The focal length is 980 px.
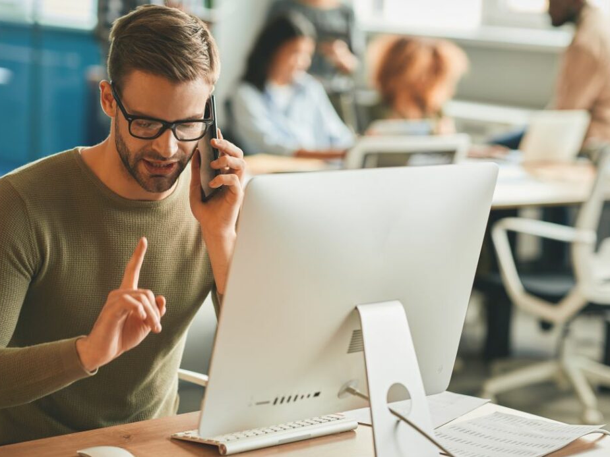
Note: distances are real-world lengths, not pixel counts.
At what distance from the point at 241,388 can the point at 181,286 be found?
486 mm

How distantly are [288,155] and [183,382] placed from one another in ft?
7.48

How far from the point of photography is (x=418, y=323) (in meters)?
1.29

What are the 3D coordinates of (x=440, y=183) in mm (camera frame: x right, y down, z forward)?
(171, -57, 1238)

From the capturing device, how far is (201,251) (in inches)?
64.0

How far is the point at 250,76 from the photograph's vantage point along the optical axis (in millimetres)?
4453

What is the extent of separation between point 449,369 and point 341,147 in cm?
342

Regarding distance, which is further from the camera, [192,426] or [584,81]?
[584,81]

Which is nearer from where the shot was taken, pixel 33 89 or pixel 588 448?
pixel 588 448

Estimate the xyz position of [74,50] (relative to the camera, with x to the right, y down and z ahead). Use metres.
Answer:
(-1.33, -1.03, 5.63)

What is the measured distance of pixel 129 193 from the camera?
5.08ft

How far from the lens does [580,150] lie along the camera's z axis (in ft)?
14.4

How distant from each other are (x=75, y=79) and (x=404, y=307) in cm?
479

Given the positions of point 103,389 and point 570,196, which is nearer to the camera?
point 103,389

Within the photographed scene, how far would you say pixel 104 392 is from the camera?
5.16 ft

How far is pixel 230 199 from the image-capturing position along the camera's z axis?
5.08 ft

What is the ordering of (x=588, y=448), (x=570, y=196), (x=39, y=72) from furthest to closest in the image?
(x=39, y=72) > (x=570, y=196) > (x=588, y=448)

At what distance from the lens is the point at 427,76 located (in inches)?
178

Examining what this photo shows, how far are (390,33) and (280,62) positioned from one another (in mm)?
2375

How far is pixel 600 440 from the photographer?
4.61 feet

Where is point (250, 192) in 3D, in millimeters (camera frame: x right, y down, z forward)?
(-60, -40, 1083)

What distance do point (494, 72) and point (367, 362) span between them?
497cm

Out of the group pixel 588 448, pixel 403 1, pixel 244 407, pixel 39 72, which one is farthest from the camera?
pixel 403 1
